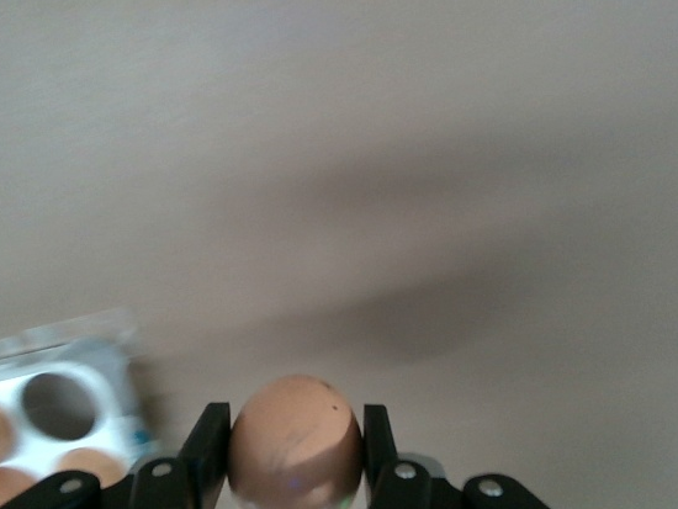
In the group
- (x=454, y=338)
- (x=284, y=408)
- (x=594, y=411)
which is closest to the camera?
(x=284, y=408)

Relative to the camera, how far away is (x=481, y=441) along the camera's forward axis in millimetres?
293

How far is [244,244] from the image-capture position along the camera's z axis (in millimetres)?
247

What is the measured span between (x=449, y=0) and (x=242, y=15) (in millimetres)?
97

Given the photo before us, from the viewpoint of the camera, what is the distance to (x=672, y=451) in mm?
310

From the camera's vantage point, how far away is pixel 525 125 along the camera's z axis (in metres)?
0.24

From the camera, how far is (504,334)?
275 millimetres

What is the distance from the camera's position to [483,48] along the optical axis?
0.763 feet

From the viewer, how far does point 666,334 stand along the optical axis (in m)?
0.29

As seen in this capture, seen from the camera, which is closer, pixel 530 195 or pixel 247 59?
pixel 247 59

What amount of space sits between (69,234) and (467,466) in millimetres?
266

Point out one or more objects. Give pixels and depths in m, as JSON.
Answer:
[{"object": "box", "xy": [105, 366], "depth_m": 0.242}, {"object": "brown egg", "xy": [295, 450], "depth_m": 0.139}]

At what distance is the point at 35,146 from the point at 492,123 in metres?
0.23

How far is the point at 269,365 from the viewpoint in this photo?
26.6cm

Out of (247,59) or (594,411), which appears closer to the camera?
(247,59)

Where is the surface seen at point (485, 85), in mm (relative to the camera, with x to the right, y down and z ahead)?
(72, -84, 237)

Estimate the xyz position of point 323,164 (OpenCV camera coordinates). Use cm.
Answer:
(-0.8, -4.5, 24.0)

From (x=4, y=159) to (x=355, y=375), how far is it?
0.21m
